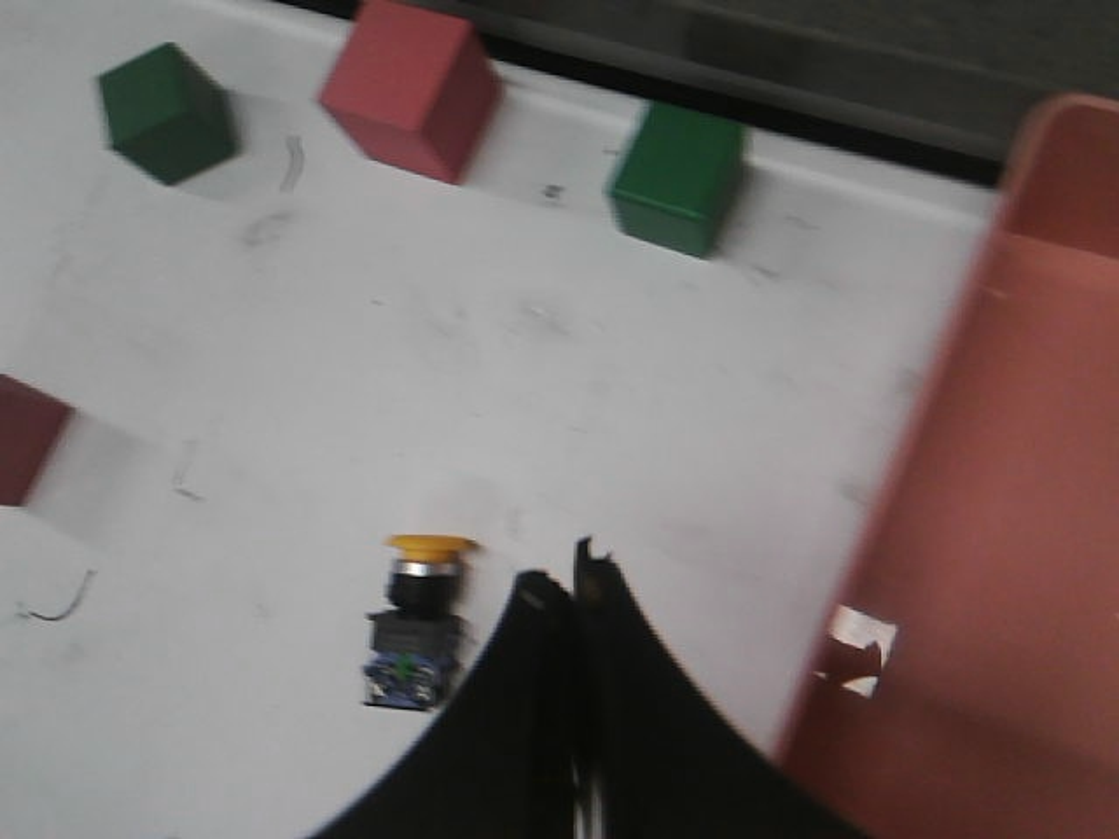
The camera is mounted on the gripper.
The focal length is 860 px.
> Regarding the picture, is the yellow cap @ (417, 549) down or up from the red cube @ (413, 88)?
Down
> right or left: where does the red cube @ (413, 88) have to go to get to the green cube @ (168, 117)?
Left
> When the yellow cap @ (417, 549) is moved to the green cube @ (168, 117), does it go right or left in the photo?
Left
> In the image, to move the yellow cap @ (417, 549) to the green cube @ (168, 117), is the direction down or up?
Up
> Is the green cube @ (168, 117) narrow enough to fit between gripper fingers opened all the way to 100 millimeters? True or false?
True
